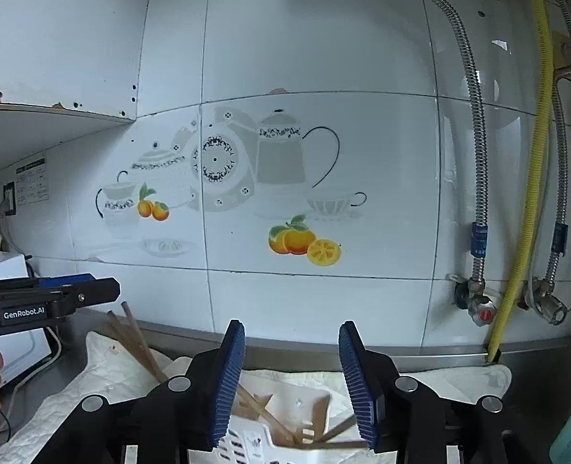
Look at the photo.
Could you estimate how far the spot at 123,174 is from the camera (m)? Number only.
0.447

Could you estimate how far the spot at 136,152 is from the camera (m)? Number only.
0.434

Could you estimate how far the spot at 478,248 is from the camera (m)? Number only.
0.319

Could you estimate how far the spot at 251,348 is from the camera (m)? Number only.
0.426

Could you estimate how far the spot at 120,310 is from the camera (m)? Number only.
0.502

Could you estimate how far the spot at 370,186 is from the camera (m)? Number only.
0.372

